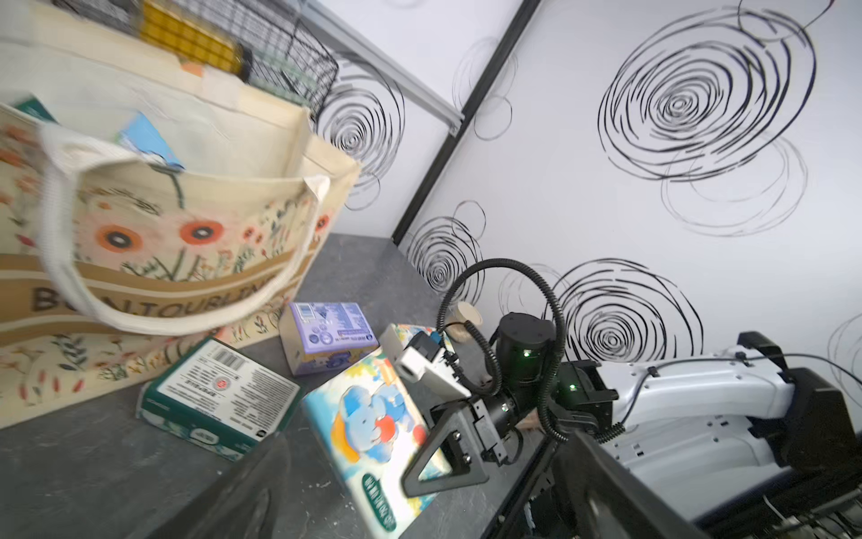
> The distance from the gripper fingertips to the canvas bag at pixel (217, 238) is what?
26.0cm
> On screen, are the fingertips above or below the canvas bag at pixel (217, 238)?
below
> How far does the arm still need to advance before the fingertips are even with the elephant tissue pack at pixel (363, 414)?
13.3cm
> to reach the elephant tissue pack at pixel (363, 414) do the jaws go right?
no
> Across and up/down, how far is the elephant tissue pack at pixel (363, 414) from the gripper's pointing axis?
left 6.0cm, down 14.9cm
